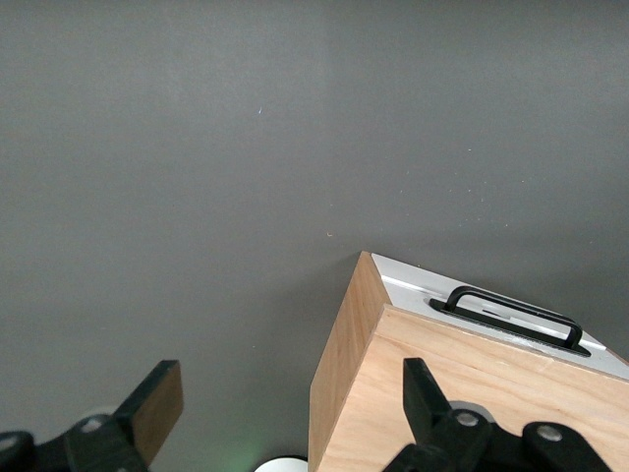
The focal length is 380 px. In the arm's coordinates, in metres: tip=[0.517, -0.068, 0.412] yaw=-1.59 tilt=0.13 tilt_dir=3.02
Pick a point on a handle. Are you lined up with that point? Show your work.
Handle: pixel (528, 309)
Spot straight below the gripper: (314, 220)
Error right in the picture ≈ 0.246 m
Error up in the picture ≈ -0.078 m
Picture right, in the arm's axes = (cos(yaw), sin(yaw)) = (cos(-1.59), sin(-1.59)) = (-0.019, -1.000)
Picture up, in the arm's axes = (-sin(yaw), cos(yaw)) = (1.000, -0.019)
Move = error right * picture right + error up * picture up = 0.246 * (-0.019, -1.000) + (-0.078) * (1.000, -0.019) = (-0.083, -0.245) m
Goal = tip + move = (0.517, -0.068) + (-0.083, -0.245) = (0.434, -0.313) m
Distance to move = sqrt((-0.083)^2 + (-0.245)^2) = 0.259 m
Lined up (within 0.02 m)? 0.259 >= 0.02, so no
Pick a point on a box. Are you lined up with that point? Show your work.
Box: pixel (472, 393)
Spot straight below the gripper: (314, 220)
Error right in the picture ≈ 0.170 m
Error up in the picture ≈ -0.155 m
Picture right, in the arm's axes = (cos(yaw), sin(yaw)) = (cos(-1.59), sin(-1.59)) = (-0.019, -1.000)
Picture up, in the arm's axes = (-sin(yaw), cos(yaw)) = (1.000, -0.019)
Move = error right * picture right + error up * picture up = 0.170 * (-0.019, -1.000) + (-0.155) * (1.000, -0.019) = (-0.158, -0.167) m
Goal = tip + move = (0.517, -0.068) + (-0.158, -0.167) = (0.359, -0.235) m
Distance to move = sqrt((-0.158)^2 + (-0.167)^2) = 0.230 m
Lined up (within 0.02 m)? 0.230 >= 0.02, so no
